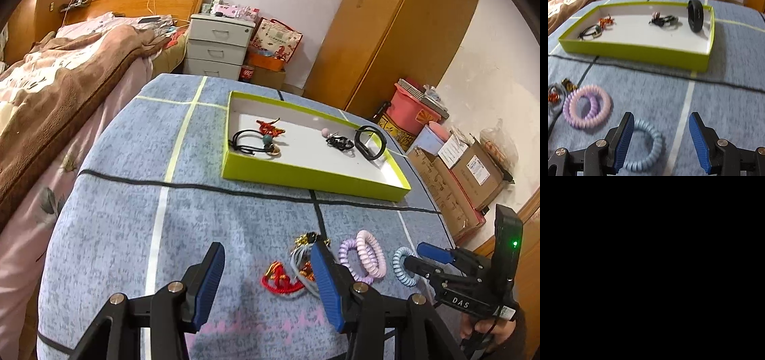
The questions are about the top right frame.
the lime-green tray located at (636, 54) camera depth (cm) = 18.5
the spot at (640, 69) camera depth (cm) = 18.9
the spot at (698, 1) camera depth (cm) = 19.0
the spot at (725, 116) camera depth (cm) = 13.7
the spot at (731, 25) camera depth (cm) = 23.3
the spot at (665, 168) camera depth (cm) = 11.7
